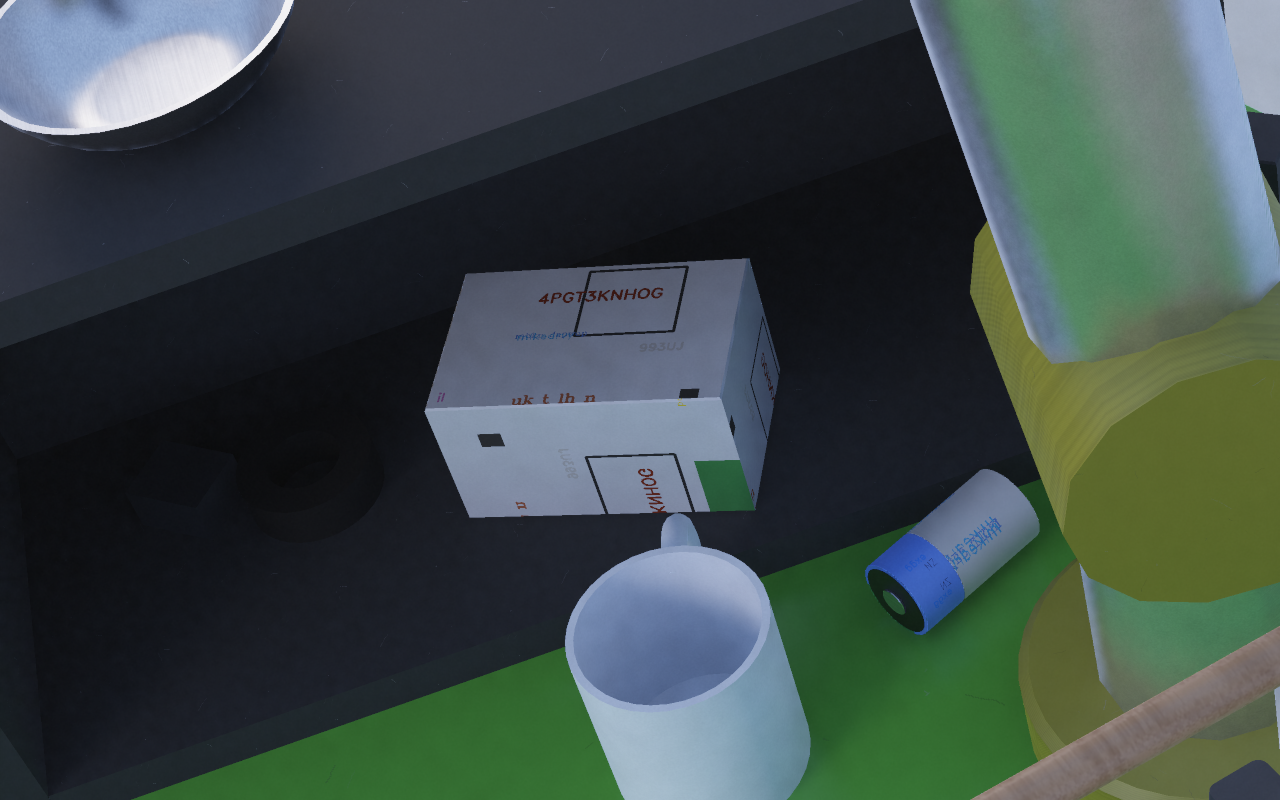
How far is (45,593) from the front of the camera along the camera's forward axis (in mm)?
1055

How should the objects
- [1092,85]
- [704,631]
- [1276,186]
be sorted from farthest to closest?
[1276,186] > [704,631] > [1092,85]

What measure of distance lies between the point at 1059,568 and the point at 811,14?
0.26m

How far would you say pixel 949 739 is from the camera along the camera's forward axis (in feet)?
3.02

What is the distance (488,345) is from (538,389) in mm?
36

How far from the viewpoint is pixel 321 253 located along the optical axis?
1.08 meters

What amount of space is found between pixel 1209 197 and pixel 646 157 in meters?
0.43

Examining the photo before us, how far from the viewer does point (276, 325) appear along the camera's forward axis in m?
1.10

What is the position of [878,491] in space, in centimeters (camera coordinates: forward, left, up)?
(98.7, -9.3, -3.6)

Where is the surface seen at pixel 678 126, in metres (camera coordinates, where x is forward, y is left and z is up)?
(1.084, -0.016, 0.117)

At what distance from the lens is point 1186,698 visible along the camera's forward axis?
0.53m

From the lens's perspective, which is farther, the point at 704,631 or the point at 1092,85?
the point at 704,631

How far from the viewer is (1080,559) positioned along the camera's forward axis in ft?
2.46

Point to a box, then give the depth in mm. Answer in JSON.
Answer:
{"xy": [607, 390], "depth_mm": 966}

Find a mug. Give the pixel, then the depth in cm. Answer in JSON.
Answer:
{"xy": [682, 652], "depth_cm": 95.1}

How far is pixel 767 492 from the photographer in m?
1.00

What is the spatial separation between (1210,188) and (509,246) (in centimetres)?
46.9

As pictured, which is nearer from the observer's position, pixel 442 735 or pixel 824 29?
pixel 824 29

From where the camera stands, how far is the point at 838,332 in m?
1.05
